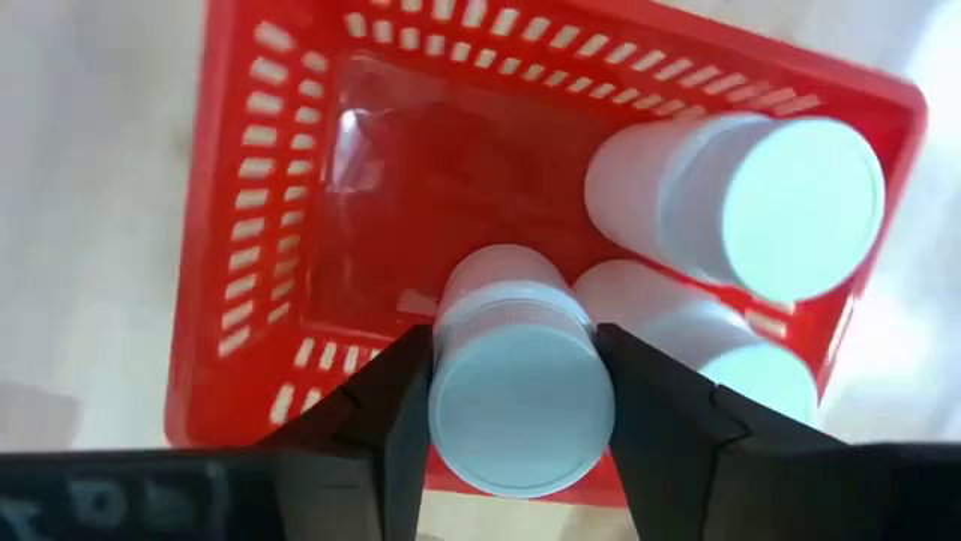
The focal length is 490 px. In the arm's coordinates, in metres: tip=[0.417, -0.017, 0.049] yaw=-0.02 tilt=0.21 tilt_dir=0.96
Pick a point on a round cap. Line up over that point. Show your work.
Round cap: pixel (521, 392)
Spot straight below the gripper: (524, 353)
Gap right in the picture ~ -0.005 m
Gap up in the picture ~ 0.001 m
Picture right, in the arm's axes = (cos(yaw), sin(yaw)) = (cos(-0.02), sin(-0.02)) = (1.000, -0.020)
Picture up, in the arm's axes = (-sin(yaw), cos(yaw)) = (0.020, 1.000)
Move = gap right * picture right + gap up * picture up = -0.005 * (1.000, -0.020) + 0.001 * (0.020, 1.000) = (-0.005, 0.001) m
Goal = tip + move = (0.417, -0.017) + (-0.005, 0.001) = (0.412, -0.016) m
Distance to move = sqrt((-0.005)**2 + 0.001**2) = 0.005 m
Lined up before the move (within 0.02 m)? 0.005 < 0.02, so yes
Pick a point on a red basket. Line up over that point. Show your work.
Red basket: pixel (311, 245)
Spot straight below the gripper: (524, 353)
Gap right in the picture ~ -0.055 m
Gap up in the picture ~ 0.018 m
Picture right, in the arm's axes = (cos(yaw), sin(yaw)) = (cos(-0.02), sin(-0.02)) = (1.000, -0.020)
Picture up, in the arm's axes = (-sin(yaw), cos(yaw)) = (0.020, 1.000)
Move = gap right * picture right + gap up * picture up = -0.055 * (1.000, -0.020) + 0.018 * (0.020, 1.000) = (-0.055, 0.019) m
Goal = tip + move = (0.417, -0.017) + (-0.055, 0.019) = (0.362, 0.002) m
Distance to move = sqrt((-0.055)**2 + 0.019**2) = 0.058 m
Lined up before the move (within 0.02 m)? 0.058 >= 0.02, so no
